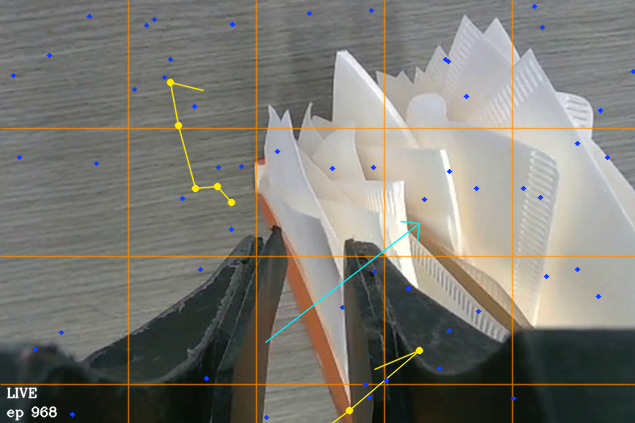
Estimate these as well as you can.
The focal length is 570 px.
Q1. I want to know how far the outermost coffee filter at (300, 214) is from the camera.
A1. 0.173 meters

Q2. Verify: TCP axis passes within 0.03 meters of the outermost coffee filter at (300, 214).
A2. yes

